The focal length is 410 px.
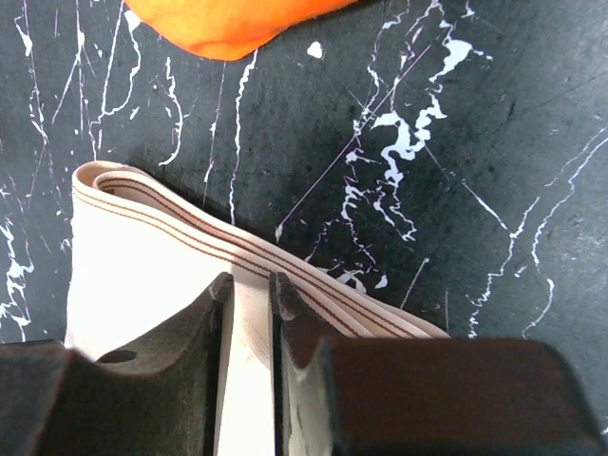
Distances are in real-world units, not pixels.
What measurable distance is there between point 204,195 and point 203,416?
0.084 m

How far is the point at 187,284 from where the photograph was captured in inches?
6.53

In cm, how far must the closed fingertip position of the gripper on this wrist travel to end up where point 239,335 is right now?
3.1

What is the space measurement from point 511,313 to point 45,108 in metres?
0.193

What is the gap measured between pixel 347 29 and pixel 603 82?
61mm

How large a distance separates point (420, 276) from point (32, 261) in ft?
0.688

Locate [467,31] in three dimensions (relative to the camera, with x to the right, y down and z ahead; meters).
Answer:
(0.039, -0.047, 0.102)

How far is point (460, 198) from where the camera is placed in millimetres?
119

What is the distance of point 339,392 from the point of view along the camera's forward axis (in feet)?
0.117

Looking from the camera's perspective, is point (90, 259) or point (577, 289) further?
point (90, 259)

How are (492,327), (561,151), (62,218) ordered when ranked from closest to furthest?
(561,151) < (492,327) < (62,218)

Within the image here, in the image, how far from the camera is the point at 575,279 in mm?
117

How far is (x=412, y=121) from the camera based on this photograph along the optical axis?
0.115 meters

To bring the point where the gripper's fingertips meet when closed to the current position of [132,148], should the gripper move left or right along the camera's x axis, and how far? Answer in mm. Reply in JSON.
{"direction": "left", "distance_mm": 48}

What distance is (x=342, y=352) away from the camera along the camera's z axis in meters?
0.037

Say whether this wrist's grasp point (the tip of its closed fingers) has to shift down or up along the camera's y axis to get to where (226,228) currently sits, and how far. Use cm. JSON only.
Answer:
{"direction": "up", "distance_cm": 1.9}

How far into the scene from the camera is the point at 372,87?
11.6cm

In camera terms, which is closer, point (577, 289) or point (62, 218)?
point (577, 289)

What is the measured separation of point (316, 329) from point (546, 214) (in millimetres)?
70

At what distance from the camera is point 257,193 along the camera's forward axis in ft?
0.473

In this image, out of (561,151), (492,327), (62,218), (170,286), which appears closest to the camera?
(561,151)

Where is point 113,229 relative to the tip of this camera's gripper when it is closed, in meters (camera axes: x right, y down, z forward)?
(-0.060, -0.019, 0.019)

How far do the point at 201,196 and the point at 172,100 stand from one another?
3.6 centimetres

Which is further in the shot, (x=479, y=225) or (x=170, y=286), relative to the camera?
(x=170, y=286)

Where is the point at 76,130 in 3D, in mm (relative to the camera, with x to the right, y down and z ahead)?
(-96, -41, 166)

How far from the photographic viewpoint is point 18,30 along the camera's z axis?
0.511 feet

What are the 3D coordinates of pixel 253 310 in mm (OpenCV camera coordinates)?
(-20, 31, 157)
